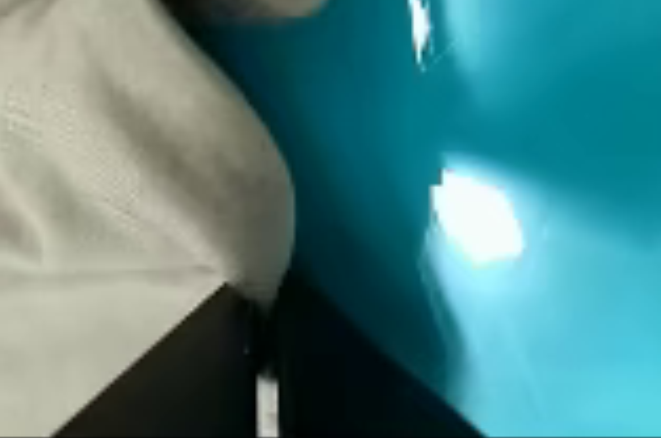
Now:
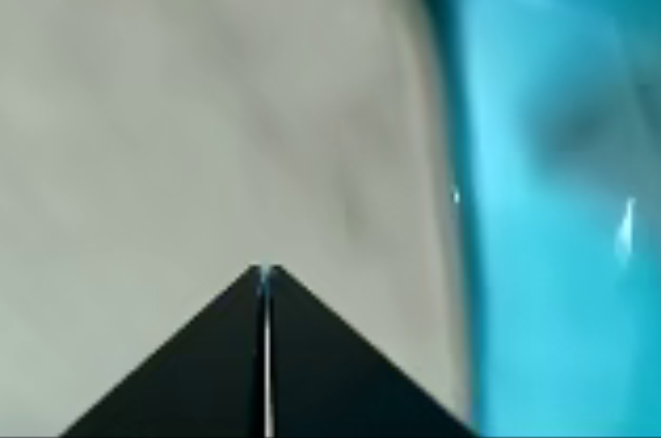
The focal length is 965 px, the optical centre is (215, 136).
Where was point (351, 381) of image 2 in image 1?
on the gripper
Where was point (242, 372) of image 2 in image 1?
on the gripper
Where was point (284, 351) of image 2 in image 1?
on the gripper
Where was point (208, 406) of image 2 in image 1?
on the gripper
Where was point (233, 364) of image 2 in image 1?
on the gripper
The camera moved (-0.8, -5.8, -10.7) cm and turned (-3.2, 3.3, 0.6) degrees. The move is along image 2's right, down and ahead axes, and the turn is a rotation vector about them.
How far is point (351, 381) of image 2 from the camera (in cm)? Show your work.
In image 1: it moves with the camera, so can't triangulate
Depth ≈ 11.8 cm
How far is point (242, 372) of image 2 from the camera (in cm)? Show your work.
In image 1: it moves with the camera, so can't triangulate
Depth ≈ 12.3 cm
